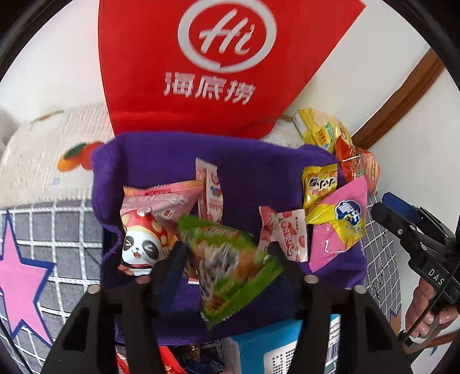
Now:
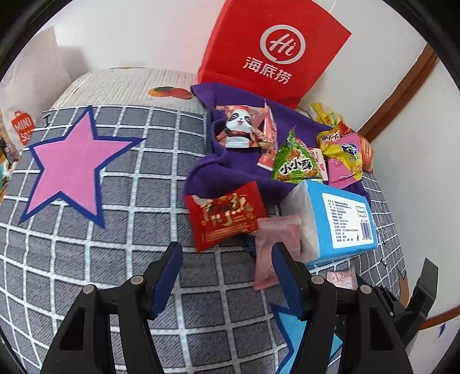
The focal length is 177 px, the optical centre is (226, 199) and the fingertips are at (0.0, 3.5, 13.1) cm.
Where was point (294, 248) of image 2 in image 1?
out of view
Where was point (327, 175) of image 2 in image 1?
[307, 253]
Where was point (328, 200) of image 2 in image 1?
[272, 358]
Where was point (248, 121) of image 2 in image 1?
[148, 252]
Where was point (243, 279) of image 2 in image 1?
out of view
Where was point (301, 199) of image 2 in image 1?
[233, 360]
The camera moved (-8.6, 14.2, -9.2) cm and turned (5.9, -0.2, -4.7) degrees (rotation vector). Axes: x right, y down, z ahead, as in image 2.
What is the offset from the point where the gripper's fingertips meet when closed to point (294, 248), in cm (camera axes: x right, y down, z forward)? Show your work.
Match in image 1: out of view, so can't triangulate
Depth by eye ≈ 16.1 cm
Right of the camera ≈ 6.6 cm
Down from the camera ≈ 4.8 cm
From the fingertips = (right, down, depth) - fingertips = (6.6, 4.8, 16.1) - (0.0, 3.5, 13.1) = (6.6, 1.3, 3.0) cm
Between the fingers? no
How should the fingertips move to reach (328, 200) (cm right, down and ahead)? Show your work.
Match in image 1: (272, 358)
Lens distortion: too large to triangulate
Depth by eye ≈ 17.5 cm
Right of the camera ≈ 11.3 cm
Down from the camera ≈ 0.1 cm
From the fingertips = (right, down, depth) - fingertips = (11.3, 0.1, 17.5) - (0.0, 3.5, 13.1) = (11.3, -3.4, 4.4) cm
Between the fingers? no
